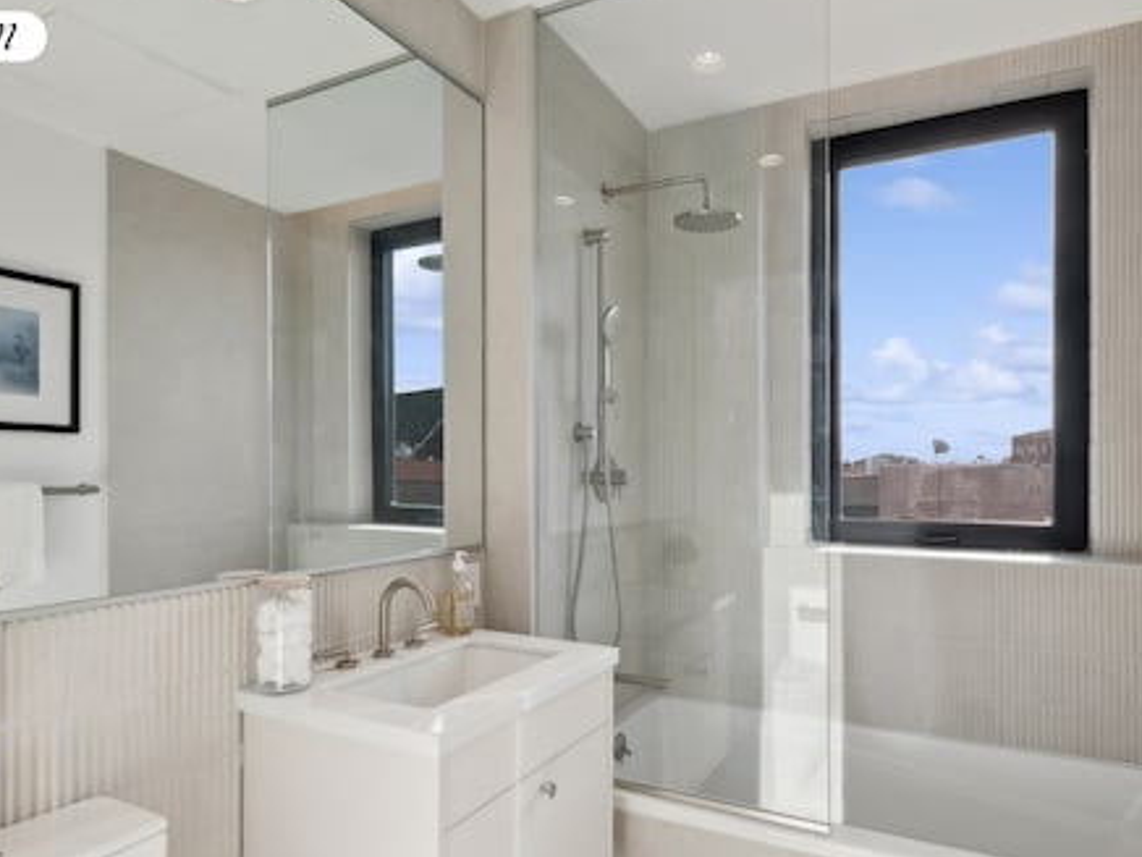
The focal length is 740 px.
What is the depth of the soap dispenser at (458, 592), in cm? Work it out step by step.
Edges: (465, 549), (455, 635)
Real span ≈ 22.1 cm
Apparent span = √((465 − 455)² + (635 − 549)²) = 87 px
Depth = focal length × real span ÷ apparent span = 740 × 22.1 ÷ 87 = 188.0 cm
